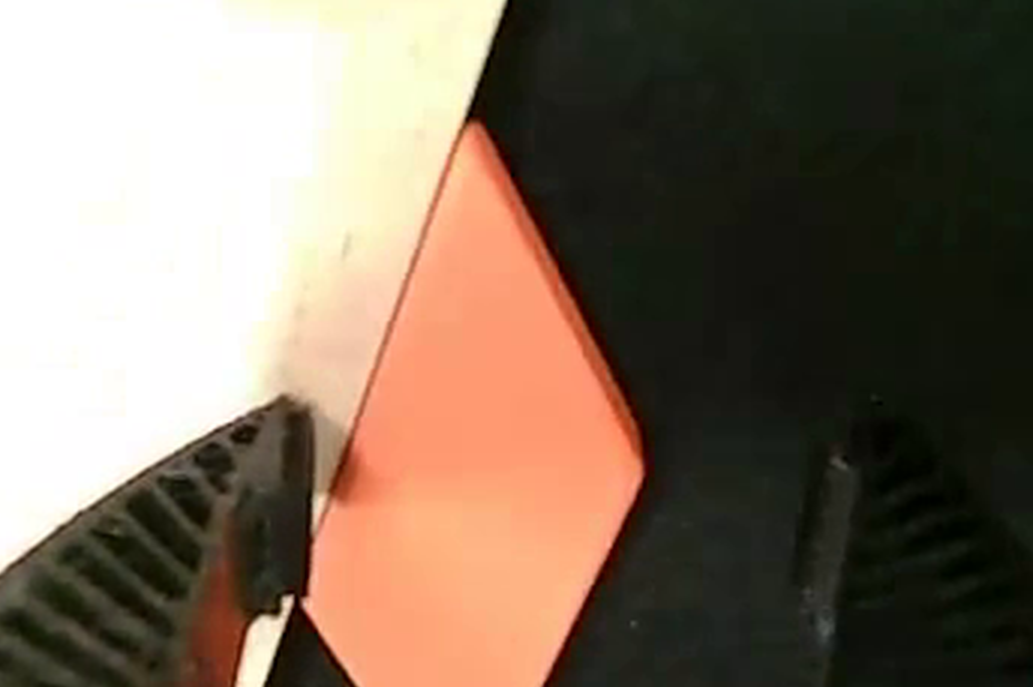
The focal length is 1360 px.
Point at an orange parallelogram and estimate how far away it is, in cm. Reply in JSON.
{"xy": [475, 457], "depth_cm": 12.4}
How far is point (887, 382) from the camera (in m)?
0.119
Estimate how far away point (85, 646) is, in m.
0.095
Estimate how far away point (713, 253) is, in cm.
11.4
